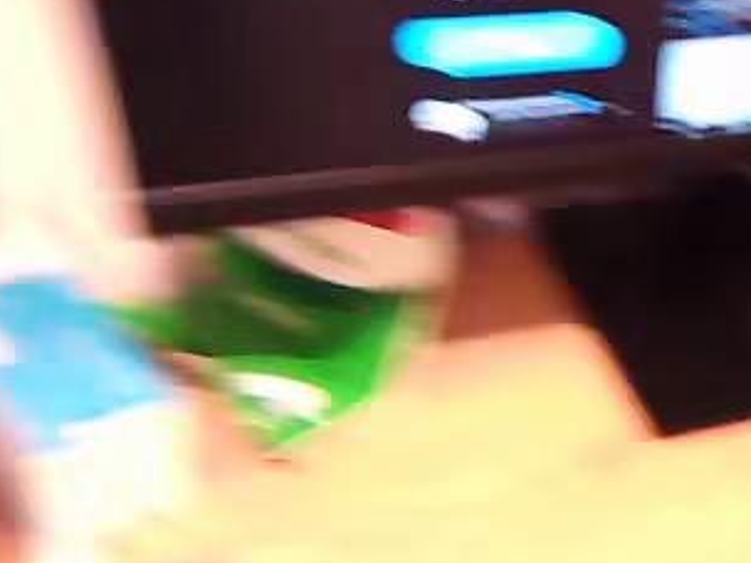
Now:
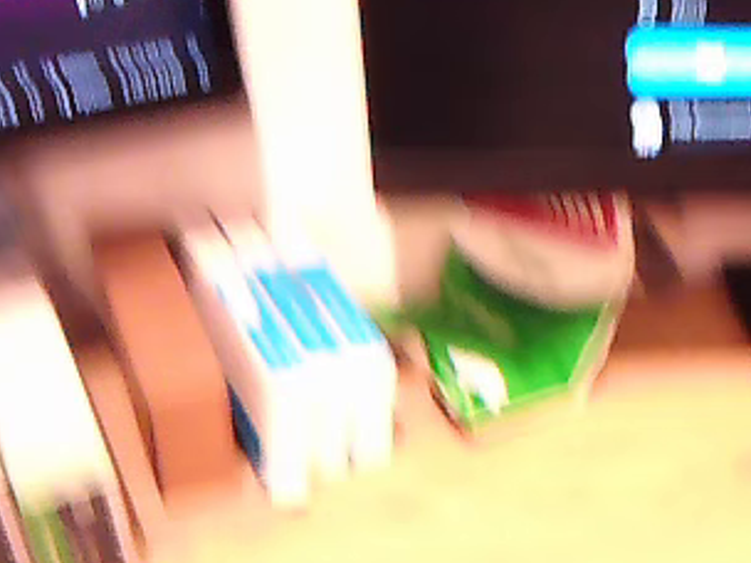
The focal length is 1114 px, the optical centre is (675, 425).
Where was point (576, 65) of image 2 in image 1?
[368, 59]
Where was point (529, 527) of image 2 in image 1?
out of view
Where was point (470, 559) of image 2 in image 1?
out of view
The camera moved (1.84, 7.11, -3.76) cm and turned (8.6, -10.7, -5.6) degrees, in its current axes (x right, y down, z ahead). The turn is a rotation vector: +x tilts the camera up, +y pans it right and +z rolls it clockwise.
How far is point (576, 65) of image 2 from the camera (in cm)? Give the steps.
Same point in image 1: (368, 59)
Lens distortion: small
With the camera's turn undone = (368, 59) rotated by (-8.6, 10.7, 5.6) degrees = (617, 229)
Parallax in y = 229 - 65 = 164 px
Pixels from centre = 229 - 425 = -196 px
Depth = (focal length · move down - pixels from centre · move ahead) / parallax = (1114 · 7.11 - (-196) · (-3.76)) / 164 = (7920.54 - 736.96) / 164 = 7183.58 / 164 = 43.8 cm
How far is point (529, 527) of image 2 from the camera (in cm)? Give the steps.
Same point in image 1: out of view, so can't triangulate
Depth ≈ 48.6 cm
